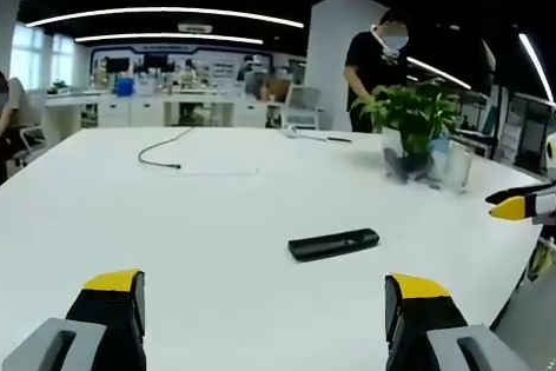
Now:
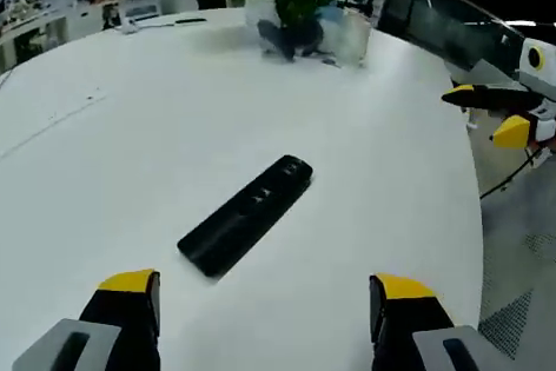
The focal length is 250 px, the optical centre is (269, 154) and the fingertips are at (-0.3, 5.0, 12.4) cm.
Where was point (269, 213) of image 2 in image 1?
[345, 249]
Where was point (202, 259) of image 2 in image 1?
[297, 254]
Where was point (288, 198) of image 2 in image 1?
[359, 247]
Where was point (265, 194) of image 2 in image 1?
[348, 241]
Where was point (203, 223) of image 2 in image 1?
[307, 239]
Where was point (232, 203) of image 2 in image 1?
[327, 237]
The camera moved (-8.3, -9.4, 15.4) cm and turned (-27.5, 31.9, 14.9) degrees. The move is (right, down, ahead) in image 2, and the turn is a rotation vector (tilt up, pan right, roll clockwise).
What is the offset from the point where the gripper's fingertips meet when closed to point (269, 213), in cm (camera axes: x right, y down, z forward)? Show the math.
Match in image 1: (345, 249)
Lens distortion: too large to triangulate
Depth by eye: about 21.0 cm
Right of the camera = (x - centre x) * depth / focal length = (269 - 269) * 21.0 / 250 = 0.0 cm
Down from the camera = (y - centre y) * depth / focal length = (213 - 154) * 21.0 / 250 = 5.0 cm
Offset = (right, down, depth) - fingertips = (0.0, 5.0, 21.0) - (-0.3, 5.0, 12.4) = (0.3, 0.0, 8.6) cm
Between the fingers? no
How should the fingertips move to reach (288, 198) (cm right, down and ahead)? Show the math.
Match in image 1: (359, 247)
Lens distortion: too large to triangulate
Depth by eye: about 22.9 cm
Right of the camera = (x - centre x) * depth / focal length = (288 - 269) * 22.9 / 250 = 1.7 cm
Down from the camera = (y - centre y) * depth / focal length = (198 - 154) * 22.9 / 250 = 4.0 cm
Offset = (right, down, depth) - fingertips = (1.7, 4.0, 22.9) - (-0.3, 5.0, 12.4) = (2.0, -1.0, 10.5) cm
Between the fingers? no
